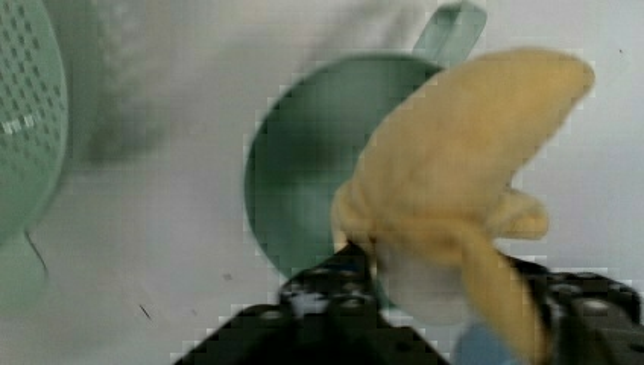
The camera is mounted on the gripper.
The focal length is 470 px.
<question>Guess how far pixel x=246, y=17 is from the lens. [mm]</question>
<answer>319 millimeters</answer>
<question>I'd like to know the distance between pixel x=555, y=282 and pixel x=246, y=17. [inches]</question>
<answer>10.3 inches</answer>
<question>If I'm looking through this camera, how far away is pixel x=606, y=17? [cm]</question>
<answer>30.0 centimeters</answer>
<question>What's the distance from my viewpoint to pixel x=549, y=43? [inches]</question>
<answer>11.8 inches</answer>
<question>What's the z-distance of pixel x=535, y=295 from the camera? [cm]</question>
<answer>12.7 centimeters</answer>
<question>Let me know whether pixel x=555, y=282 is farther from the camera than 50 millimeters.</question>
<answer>yes</answer>
